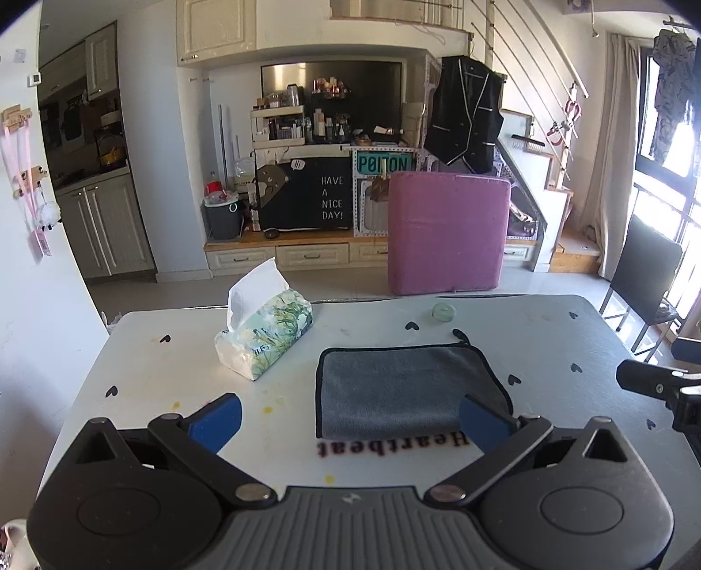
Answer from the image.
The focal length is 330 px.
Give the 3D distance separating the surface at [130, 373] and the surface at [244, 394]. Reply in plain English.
0.25 m
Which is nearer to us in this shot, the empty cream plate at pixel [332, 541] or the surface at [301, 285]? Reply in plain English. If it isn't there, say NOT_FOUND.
NOT_FOUND
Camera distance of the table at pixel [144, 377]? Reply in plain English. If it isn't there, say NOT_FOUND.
Close to 0.51 m.
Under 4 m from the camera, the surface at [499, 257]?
yes
